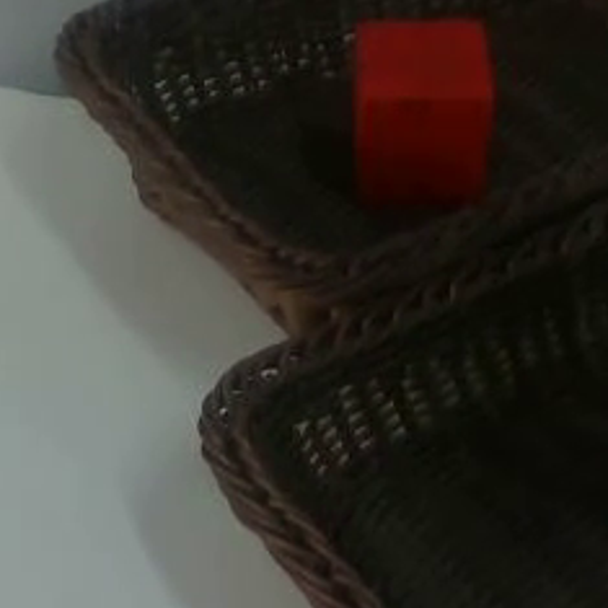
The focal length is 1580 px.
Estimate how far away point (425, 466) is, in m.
0.542
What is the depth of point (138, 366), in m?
0.598
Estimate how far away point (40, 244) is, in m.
0.644
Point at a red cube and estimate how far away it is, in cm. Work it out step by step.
Position in the image: (425, 97)
Edges: (424, 21), (424, 203)
Span in the image = 203 - 21 = 182 px
Physical span ≈ 6.8 cm
Depth = focal length * physical span / span in the image = 1580 * 6.8 / 182 = 59.0 cm
